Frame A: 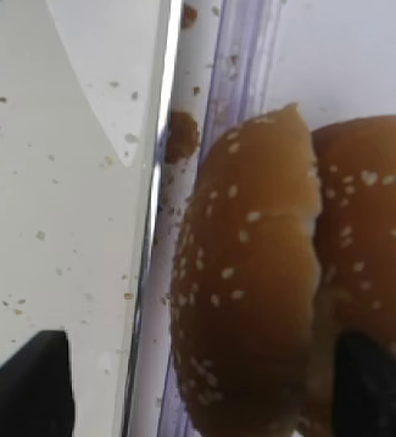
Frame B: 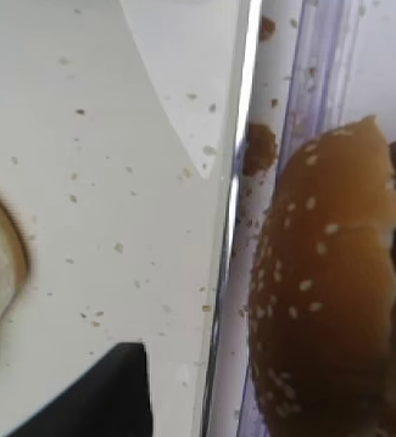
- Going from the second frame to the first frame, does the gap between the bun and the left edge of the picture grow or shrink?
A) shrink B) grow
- A
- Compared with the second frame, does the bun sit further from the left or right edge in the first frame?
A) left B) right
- B
